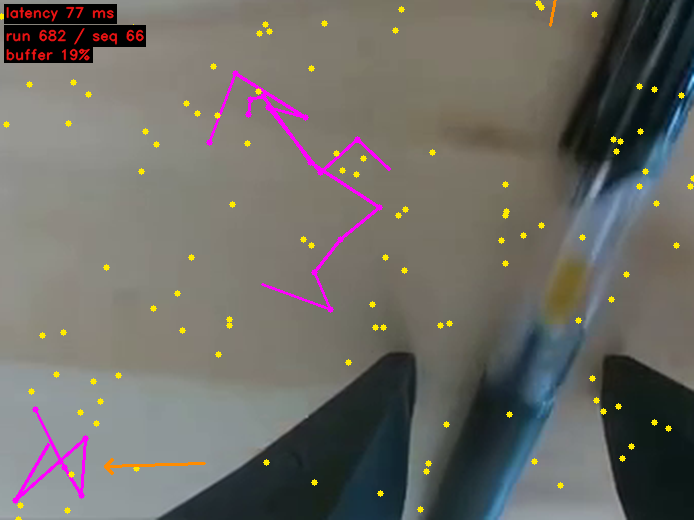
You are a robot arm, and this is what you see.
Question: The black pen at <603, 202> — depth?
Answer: Around 0.084 metres.

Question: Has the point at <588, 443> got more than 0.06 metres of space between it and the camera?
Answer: Yes.

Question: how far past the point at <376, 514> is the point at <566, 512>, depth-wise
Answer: Around 0.029 metres.

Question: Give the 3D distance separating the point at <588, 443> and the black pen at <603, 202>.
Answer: Around 0.042 metres.

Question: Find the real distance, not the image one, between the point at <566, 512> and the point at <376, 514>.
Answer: Around 0.046 metres.

